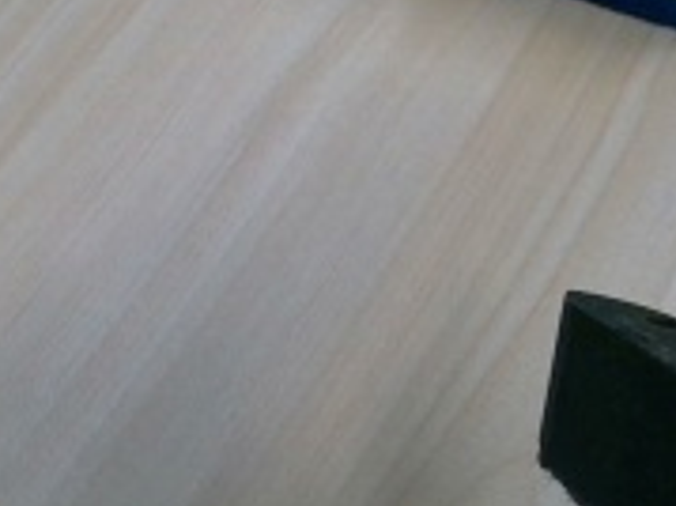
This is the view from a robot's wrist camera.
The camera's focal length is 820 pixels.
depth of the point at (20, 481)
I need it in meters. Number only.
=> 0.143
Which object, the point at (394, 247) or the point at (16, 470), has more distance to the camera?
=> point at (394, 247)
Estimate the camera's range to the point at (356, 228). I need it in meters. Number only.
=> 0.170
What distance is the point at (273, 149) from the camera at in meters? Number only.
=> 0.178
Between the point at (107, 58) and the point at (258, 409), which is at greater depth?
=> point at (107, 58)
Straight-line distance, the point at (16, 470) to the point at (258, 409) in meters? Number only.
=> 0.047
